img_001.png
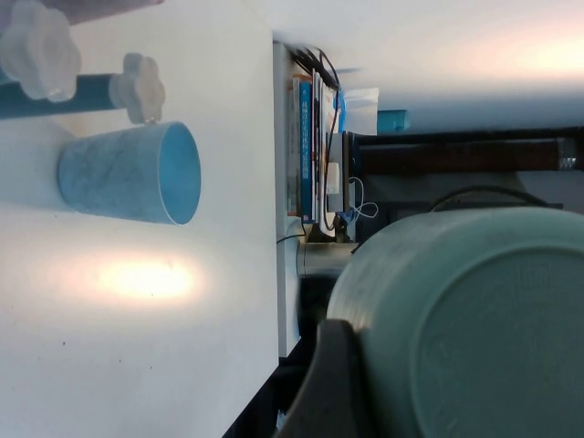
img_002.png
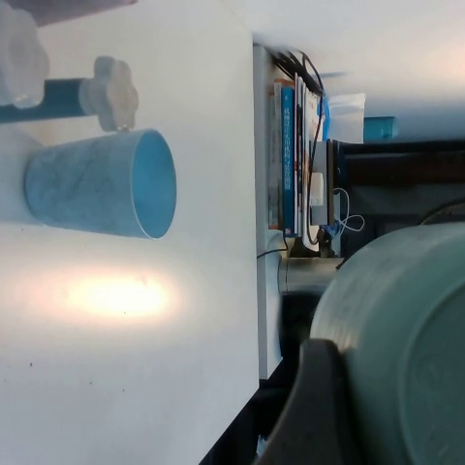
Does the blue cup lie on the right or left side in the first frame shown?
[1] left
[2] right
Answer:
1
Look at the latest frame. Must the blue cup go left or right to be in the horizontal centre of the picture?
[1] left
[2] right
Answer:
2
